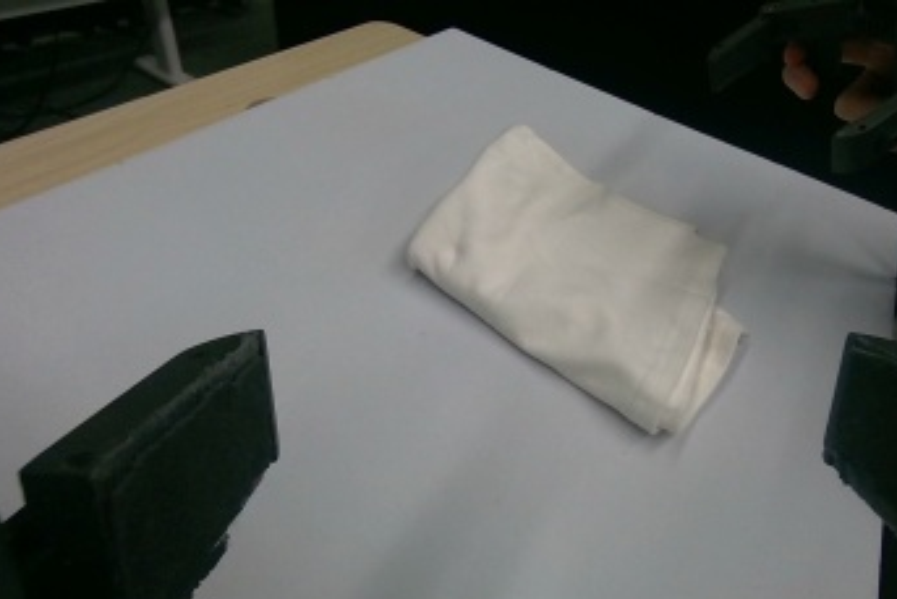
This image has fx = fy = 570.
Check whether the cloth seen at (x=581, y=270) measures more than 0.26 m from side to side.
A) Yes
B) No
B)
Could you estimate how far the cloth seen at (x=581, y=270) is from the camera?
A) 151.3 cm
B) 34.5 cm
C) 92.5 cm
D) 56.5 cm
B)
